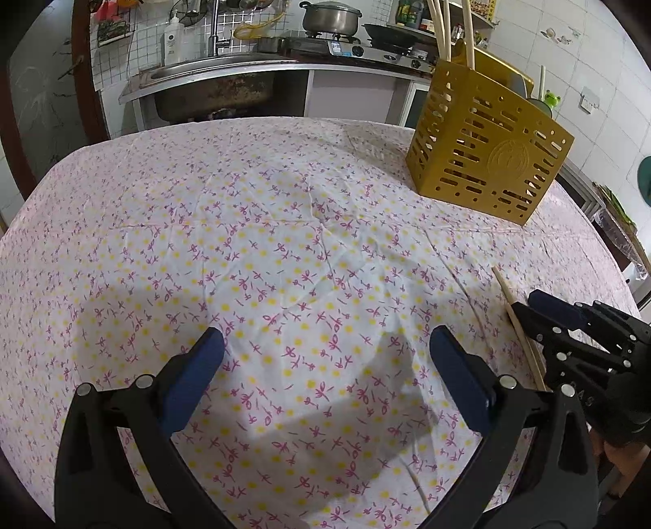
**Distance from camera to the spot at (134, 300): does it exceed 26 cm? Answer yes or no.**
No

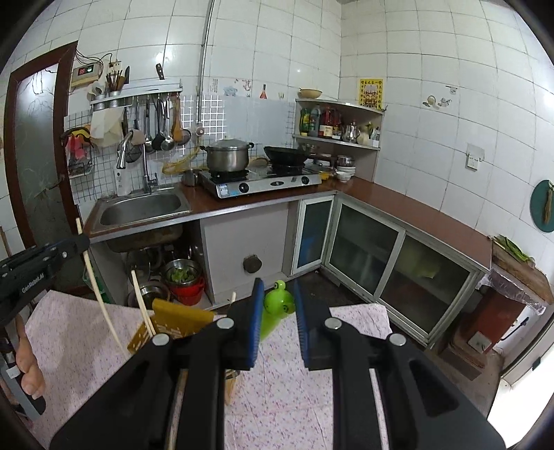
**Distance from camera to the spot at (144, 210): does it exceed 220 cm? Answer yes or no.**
No

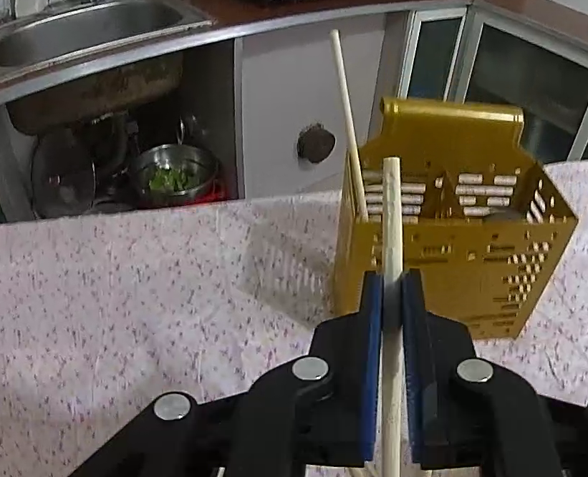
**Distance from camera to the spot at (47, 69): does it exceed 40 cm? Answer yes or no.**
Yes

